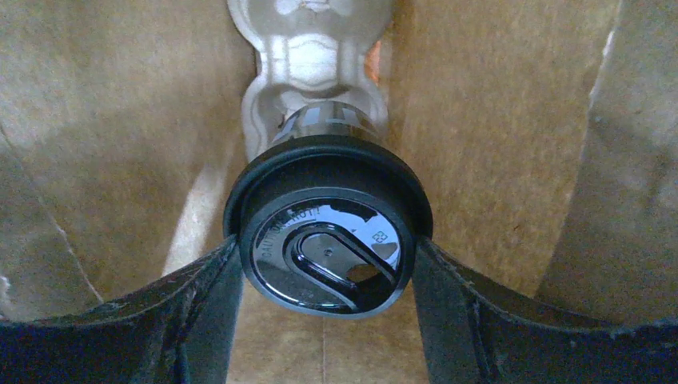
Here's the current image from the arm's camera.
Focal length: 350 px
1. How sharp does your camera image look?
Slightly soft and grainy
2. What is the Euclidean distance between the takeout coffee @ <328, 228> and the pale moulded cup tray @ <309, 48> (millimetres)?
About 137 millimetres
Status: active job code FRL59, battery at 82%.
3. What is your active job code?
My active job code is FRL59.
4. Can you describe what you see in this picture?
Two dark gripper fingers are on either side of a cup with a black lid, above a pale moulded tray and brown cardboard-like surfaces.
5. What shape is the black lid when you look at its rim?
The lid is round.
